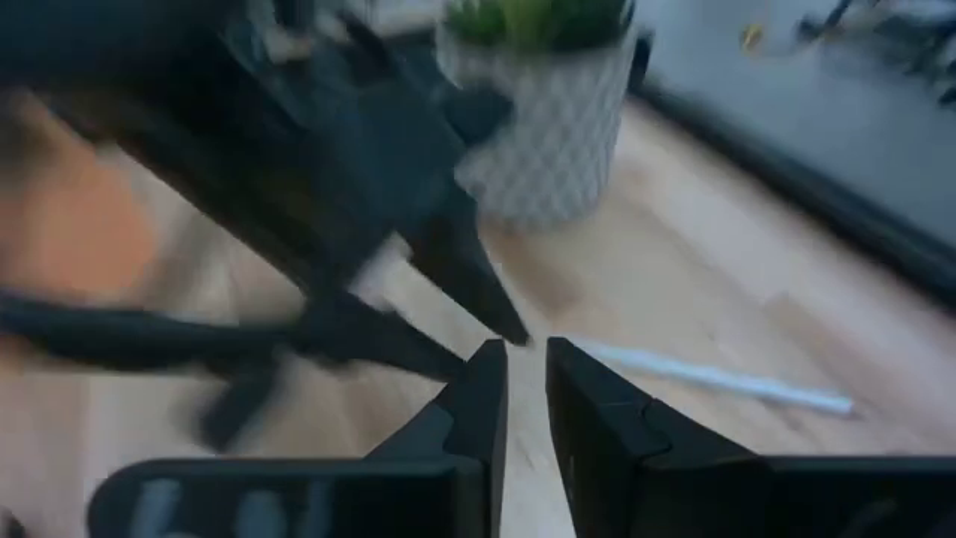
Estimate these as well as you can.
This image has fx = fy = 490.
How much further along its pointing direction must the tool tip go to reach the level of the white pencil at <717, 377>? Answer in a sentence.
The approach-axis offset between the TCP and the white pencil at <717, 377> is 14 centimeters.

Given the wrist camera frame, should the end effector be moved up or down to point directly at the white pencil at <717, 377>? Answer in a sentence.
To point straight at the white pencil at <717, 377>, the robot's hand shifts in its camera picture down.

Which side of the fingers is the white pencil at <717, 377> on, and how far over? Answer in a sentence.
Compared with the fingertips, the white pencil at <717, 377> sits off to the side by 13 centimeters right.

